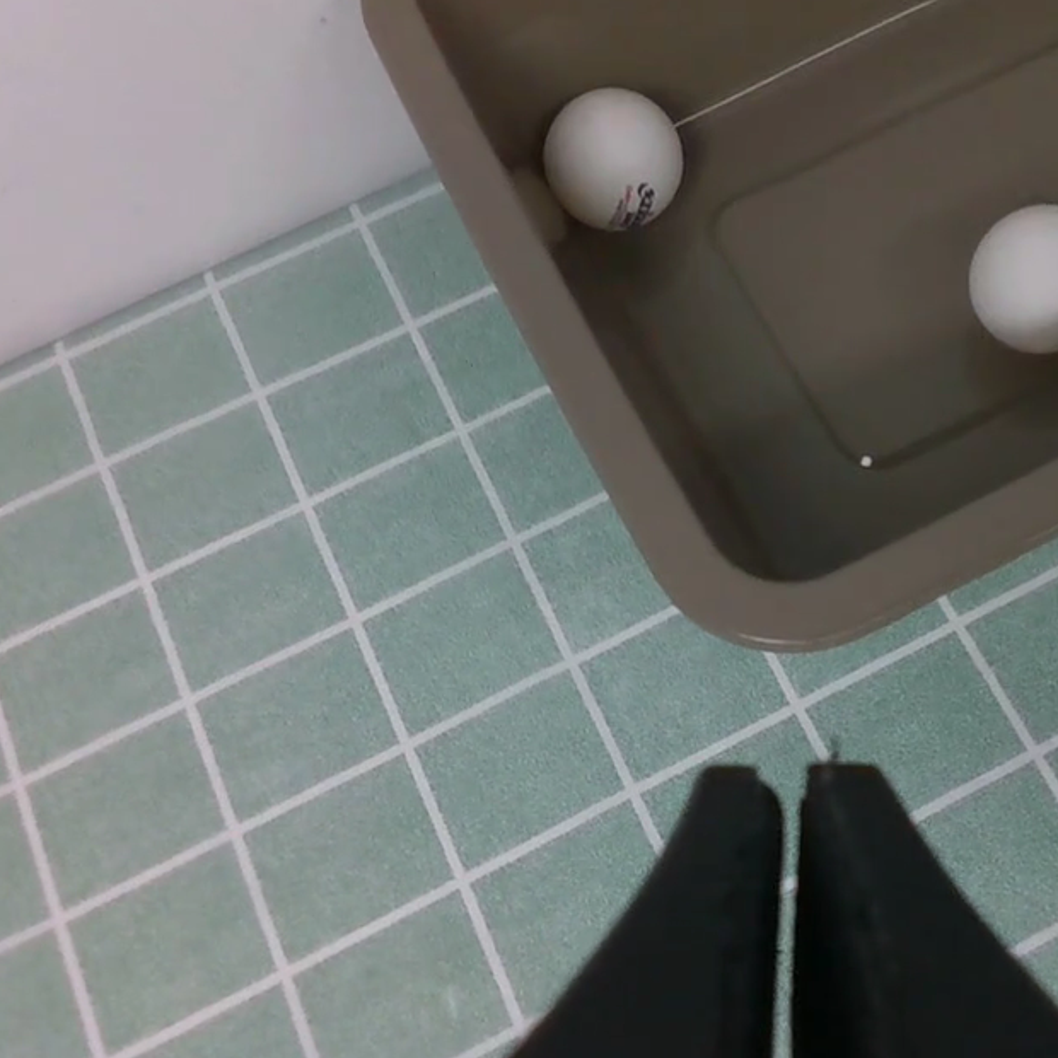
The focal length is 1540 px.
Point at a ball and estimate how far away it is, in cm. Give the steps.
Location: (613, 154)
Edges: (612, 87), (612, 229)
Apparent size = 229 − 87 = 142 px
Actual size ≈ 4.0 cm
Depth = focal length × actual size / apparent size = 1540 × 4.0 / 142 = 43.4 cm
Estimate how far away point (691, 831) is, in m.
0.102
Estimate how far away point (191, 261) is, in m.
0.469
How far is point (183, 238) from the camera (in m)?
0.458
